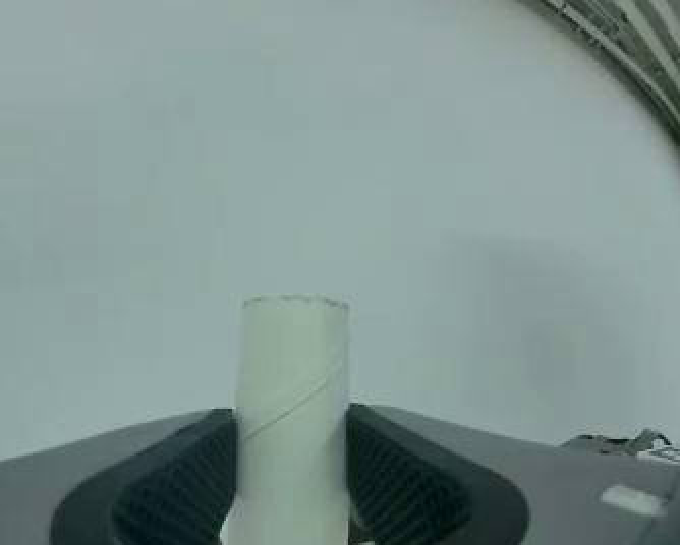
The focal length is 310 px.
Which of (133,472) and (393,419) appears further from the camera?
(393,419)

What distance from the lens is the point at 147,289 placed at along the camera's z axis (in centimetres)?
25.1

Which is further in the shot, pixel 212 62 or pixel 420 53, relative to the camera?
pixel 420 53

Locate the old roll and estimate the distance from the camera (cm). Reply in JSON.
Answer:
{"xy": [296, 452], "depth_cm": 9.2}

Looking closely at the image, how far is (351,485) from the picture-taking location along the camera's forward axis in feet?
0.319

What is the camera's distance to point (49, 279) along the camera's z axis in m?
0.215

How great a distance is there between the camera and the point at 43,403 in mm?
191

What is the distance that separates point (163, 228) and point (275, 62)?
292mm

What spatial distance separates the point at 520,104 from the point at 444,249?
1.557 ft

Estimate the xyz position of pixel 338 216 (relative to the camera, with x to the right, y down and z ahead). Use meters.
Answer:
(-0.001, -0.063, 0.343)

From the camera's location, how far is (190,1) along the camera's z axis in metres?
0.356

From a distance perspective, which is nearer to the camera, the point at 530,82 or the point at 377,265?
the point at 377,265

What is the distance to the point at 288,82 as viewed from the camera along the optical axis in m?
0.370

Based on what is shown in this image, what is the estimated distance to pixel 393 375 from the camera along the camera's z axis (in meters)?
0.322

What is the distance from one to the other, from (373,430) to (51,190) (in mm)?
364

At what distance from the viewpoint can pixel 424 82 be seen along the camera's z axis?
0.476m

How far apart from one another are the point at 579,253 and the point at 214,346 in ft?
2.023

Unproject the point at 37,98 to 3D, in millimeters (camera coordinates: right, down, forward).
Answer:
(-368, -217, 236)
